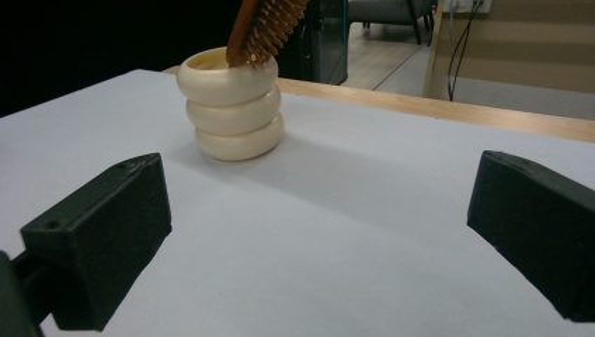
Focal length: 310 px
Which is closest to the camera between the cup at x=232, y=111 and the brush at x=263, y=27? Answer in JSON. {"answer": "brush"}
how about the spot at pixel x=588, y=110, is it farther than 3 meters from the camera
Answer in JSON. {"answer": false}
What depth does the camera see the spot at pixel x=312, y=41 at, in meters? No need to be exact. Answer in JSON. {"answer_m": 1.60}
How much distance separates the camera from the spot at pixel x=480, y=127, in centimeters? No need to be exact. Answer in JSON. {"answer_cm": 35}
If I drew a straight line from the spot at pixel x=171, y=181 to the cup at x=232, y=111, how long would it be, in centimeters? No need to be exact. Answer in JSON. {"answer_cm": 10}
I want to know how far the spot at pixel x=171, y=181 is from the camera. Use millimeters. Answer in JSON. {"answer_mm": 313}
